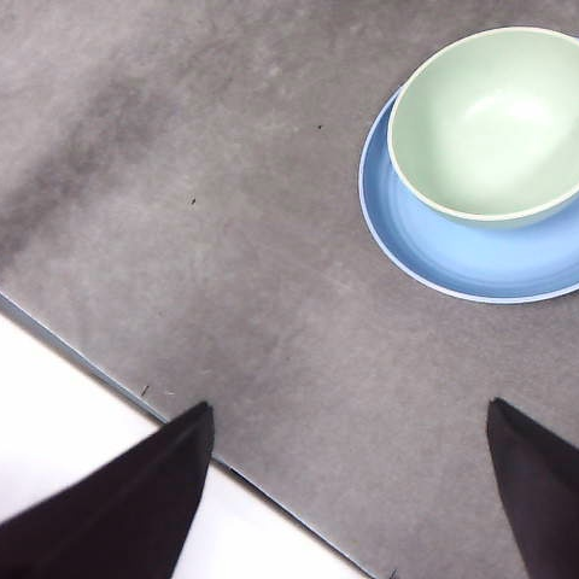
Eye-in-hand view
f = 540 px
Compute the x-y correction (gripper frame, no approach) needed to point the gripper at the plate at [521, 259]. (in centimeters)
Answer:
You'd move 11.1 centimeters right and 3.9 centimeters down.
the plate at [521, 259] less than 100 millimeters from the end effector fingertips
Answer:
Nope
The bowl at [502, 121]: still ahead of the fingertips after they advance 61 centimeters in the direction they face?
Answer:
Nope
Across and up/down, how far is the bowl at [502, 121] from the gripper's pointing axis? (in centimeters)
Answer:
Move the gripper 10.8 centimeters right and 4.2 centimeters up.
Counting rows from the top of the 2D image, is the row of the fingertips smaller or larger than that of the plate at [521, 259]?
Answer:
The row number is larger for the fingertips.
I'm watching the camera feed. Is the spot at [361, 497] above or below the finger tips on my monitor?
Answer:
The spot at [361, 497] appears below the finger tips in the picture.
